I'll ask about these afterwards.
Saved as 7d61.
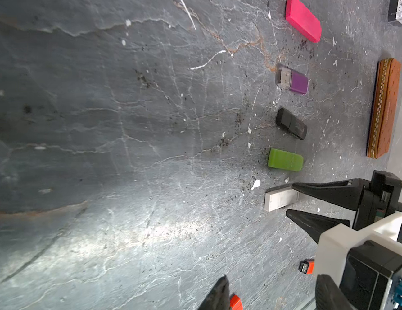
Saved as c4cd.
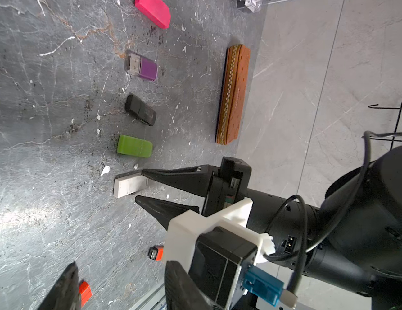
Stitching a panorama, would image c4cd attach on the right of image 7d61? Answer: yes
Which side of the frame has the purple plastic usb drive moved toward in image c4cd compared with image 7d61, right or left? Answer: left
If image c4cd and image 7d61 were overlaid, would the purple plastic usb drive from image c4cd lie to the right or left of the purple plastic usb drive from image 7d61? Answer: left
